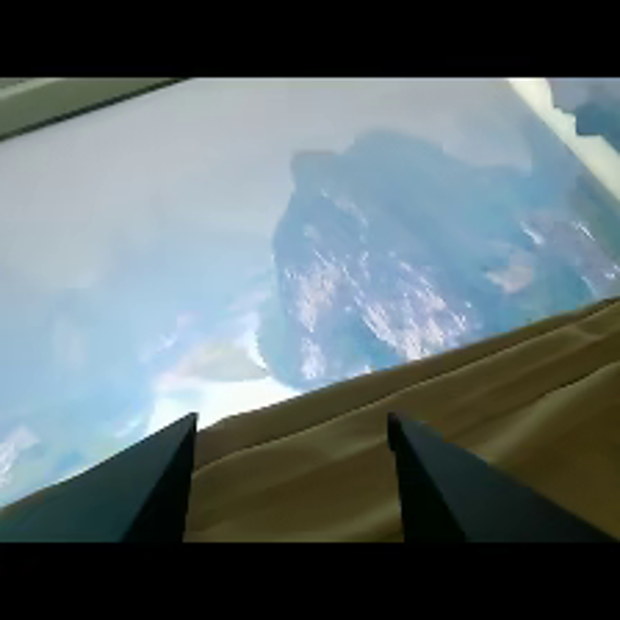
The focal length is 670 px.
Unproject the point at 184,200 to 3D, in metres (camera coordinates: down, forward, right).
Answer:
(-0.102, 0.567, -0.089)

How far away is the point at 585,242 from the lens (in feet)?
1.65

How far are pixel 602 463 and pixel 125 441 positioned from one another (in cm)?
32.0

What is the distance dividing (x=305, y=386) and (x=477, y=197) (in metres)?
0.21

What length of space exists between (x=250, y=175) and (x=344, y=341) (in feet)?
0.59

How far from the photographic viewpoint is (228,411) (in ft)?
1.56

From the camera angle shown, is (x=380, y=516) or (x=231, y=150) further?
(x=231, y=150)

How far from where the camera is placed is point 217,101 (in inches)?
25.01

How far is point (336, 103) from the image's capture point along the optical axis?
0.61 meters

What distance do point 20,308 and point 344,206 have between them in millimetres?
275

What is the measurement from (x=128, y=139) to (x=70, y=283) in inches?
6.40

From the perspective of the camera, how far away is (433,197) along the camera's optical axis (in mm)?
536

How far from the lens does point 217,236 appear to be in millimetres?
541

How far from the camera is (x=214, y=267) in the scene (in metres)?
0.53

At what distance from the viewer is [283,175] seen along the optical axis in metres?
0.57

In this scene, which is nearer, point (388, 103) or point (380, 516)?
point (380, 516)

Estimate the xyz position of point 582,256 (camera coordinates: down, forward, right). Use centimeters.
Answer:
(-4.8, 49.9, 22.0)

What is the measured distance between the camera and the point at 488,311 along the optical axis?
48.7 centimetres

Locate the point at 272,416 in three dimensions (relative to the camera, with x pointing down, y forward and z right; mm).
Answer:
(68, 469, -12)

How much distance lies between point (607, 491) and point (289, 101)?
0.42 meters

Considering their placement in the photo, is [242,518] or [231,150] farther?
[231,150]
